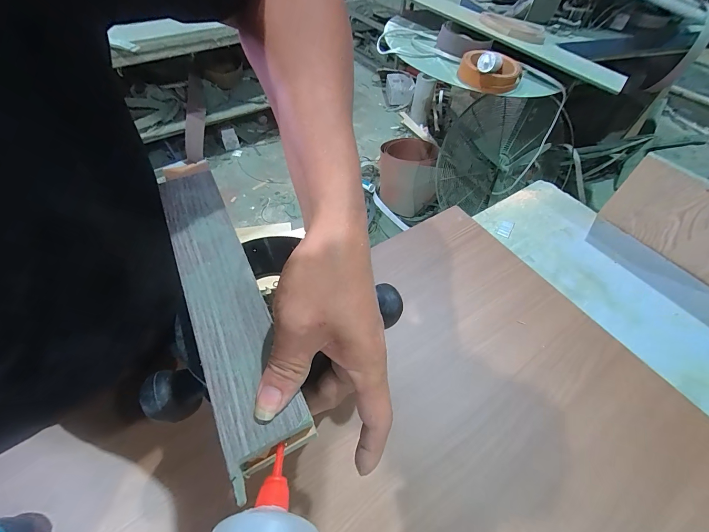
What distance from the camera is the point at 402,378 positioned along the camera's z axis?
1.641 ft

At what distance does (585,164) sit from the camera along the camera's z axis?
2.073 meters

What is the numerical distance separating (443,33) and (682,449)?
1279 millimetres

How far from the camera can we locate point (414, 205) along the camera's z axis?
1760mm

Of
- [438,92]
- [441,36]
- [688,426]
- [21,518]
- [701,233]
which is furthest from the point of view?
[438,92]

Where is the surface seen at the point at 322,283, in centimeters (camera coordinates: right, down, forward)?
(-1.9, 1.0, 18.0)

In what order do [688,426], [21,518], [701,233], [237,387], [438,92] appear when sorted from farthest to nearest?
[438,92], [701,233], [688,426], [21,518], [237,387]

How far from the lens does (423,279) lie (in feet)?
2.004

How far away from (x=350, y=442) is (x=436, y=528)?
0.143 meters

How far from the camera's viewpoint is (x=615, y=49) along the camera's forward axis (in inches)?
60.03

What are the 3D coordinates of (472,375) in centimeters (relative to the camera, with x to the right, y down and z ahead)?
(19.3, 17.9, 51.0)

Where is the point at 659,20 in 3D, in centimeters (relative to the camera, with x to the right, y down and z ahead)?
(144.2, -116.2, 147.0)

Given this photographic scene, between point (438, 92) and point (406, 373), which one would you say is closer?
point (406, 373)

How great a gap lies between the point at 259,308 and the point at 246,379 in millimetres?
52

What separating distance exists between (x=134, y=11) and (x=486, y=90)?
102.7 centimetres

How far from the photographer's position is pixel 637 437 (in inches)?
18.13

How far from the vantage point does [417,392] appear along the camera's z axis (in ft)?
1.609

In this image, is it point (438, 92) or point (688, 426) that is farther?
point (438, 92)

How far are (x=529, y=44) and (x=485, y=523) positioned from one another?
1453 millimetres

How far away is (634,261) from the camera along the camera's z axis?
2.438ft

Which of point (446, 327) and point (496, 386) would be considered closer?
point (496, 386)

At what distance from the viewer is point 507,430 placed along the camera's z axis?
1.506 ft

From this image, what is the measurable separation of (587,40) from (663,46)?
0.424 meters
